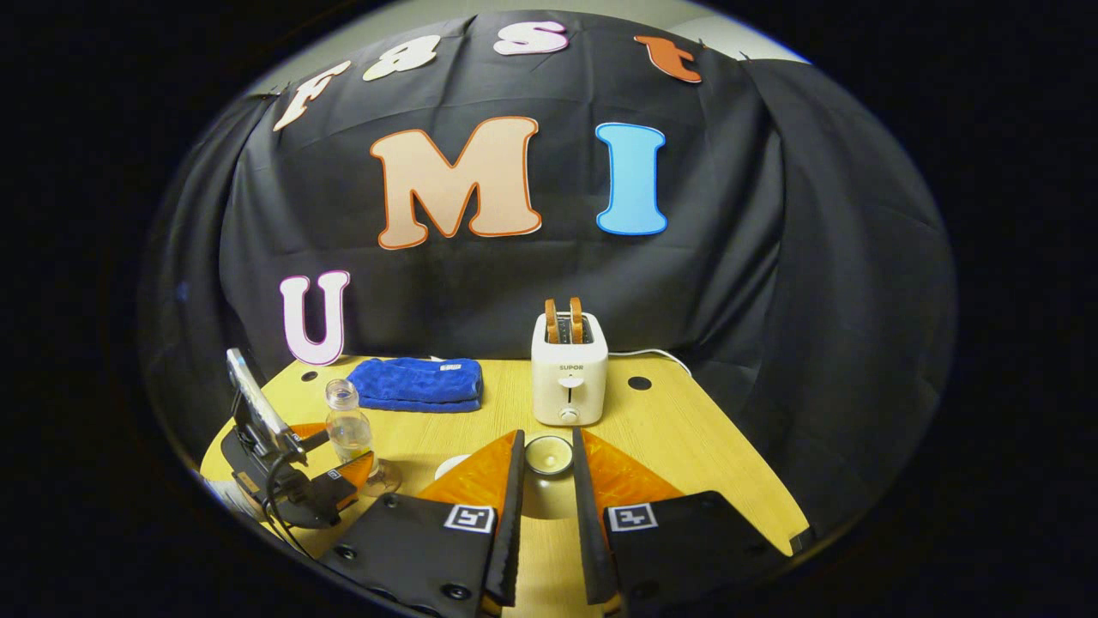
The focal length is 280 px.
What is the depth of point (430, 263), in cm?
60.7
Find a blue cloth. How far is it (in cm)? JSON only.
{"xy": [413, 384], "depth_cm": 53.1}
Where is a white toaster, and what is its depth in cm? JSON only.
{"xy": [566, 363], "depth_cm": 40.4}
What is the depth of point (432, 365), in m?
0.630
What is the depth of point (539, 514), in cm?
10.1
